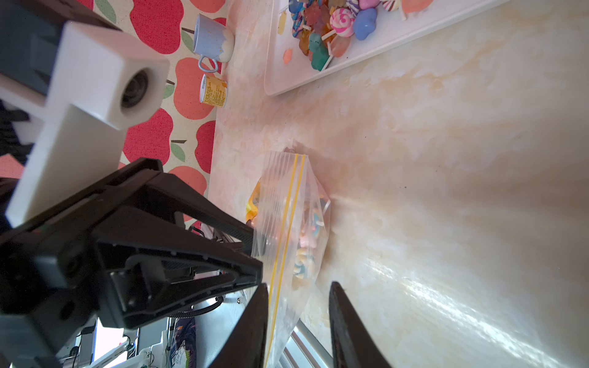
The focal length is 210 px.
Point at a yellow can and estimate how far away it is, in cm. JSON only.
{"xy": [213, 87], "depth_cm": 57.4}
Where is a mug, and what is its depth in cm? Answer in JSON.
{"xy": [213, 37], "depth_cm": 54.6}
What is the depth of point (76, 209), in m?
0.093
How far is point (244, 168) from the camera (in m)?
0.441
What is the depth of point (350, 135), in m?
0.208
